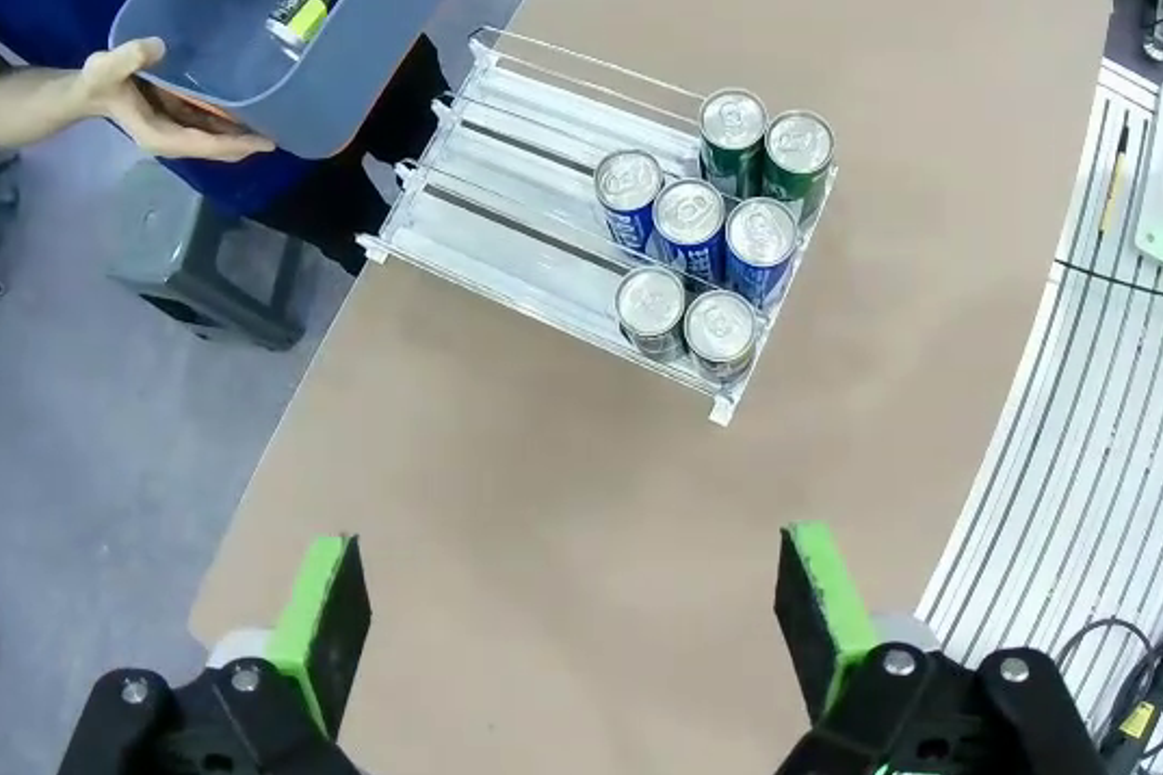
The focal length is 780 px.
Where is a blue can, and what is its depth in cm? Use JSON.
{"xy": [687, 217], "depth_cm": 55.0}
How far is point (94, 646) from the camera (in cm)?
160.4
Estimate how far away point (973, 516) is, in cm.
70.0
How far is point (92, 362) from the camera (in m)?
1.81
